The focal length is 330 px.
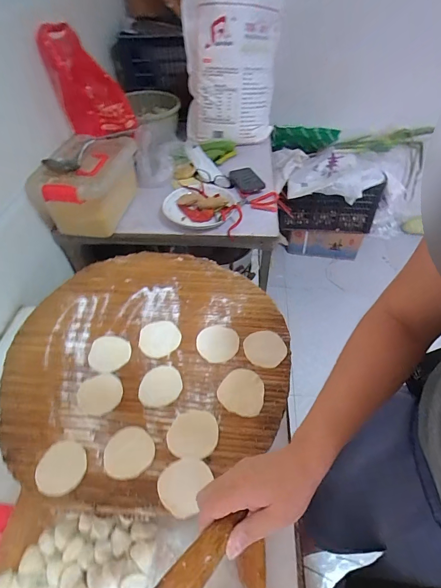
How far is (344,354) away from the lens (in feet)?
1.281

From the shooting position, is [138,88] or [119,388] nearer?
[119,388]

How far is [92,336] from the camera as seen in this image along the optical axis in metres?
0.572

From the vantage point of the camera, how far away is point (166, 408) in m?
0.487

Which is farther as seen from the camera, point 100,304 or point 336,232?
point 336,232

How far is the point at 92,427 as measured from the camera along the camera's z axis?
18.43 inches

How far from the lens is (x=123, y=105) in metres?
1.053

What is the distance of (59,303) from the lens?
2.056 feet

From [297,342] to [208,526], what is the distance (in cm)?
134.4

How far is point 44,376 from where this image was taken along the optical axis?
0.527 m

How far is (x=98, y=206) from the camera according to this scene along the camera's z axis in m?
0.803

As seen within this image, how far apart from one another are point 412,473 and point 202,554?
0.778 feet

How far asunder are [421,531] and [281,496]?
16.1 cm

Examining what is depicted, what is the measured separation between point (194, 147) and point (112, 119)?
275mm

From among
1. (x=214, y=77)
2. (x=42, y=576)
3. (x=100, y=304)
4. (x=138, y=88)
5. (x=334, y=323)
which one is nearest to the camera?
(x=42, y=576)

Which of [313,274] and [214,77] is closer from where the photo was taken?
[214,77]

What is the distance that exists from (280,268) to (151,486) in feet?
4.826

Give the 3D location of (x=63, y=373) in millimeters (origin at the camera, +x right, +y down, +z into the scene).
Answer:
(-251, 128, 529)

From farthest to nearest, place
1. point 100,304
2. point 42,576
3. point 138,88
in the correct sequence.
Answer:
1. point 138,88
2. point 100,304
3. point 42,576

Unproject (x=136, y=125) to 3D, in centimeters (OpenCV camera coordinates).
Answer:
(-26.0, -52.1, 102.1)

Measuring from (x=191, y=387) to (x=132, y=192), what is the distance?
0.688m

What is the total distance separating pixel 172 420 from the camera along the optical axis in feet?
1.562

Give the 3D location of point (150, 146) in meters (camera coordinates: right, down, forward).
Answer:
(-0.211, -0.448, 1.002)
